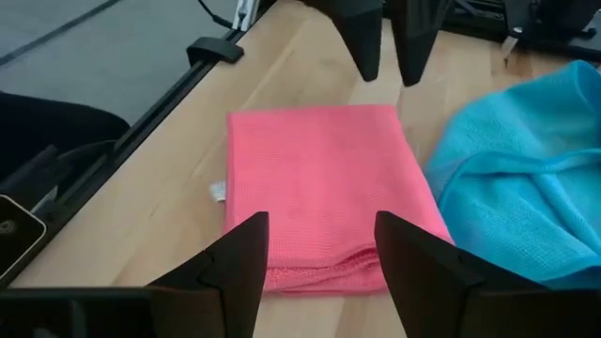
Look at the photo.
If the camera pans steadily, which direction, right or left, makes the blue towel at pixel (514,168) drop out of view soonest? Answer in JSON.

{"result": "left"}

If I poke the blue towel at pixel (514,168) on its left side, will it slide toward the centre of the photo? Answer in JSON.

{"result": "no"}

